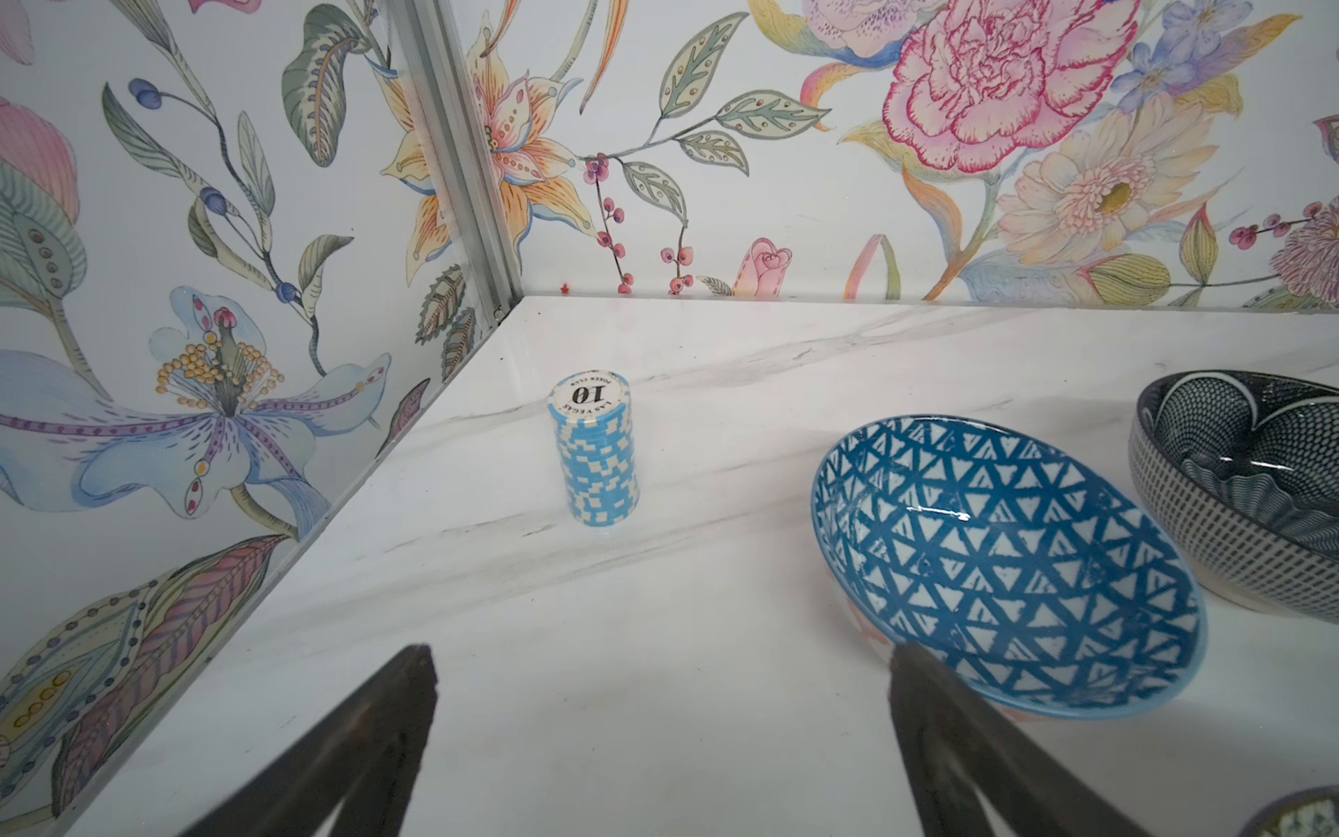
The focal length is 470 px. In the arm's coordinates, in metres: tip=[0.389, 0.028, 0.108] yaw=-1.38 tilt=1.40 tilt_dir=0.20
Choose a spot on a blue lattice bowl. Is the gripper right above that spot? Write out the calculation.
Blue lattice bowl: at (987, 550)
Going straight down, the gripper lands at: (682, 836)
Error right in the picture ≈ 0.139 m
Error up in the picture ≈ 0.084 m
Picture right, in the arm's axes = (cos(yaw), sin(yaw)) = (cos(-1.38), sin(-1.38)) = (0.190, -0.982)
Picture up, in the arm's axes = (-sin(yaw), cos(yaw)) = (0.982, 0.190)
Move = error right · picture right + error up · picture up = 0.139 · (0.190, -0.982) + 0.084 · (0.982, 0.190) = (0.109, -0.121) m
Target = tip + move = (0.389, 0.028) + (0.109, -0.121) = (0.498, -0.093) m
Distance to move = √(0.109² + (-0.121)²) = 0.163 m
Lined up (within 0.02 m)? 0.163 ≥ 0.02, so no
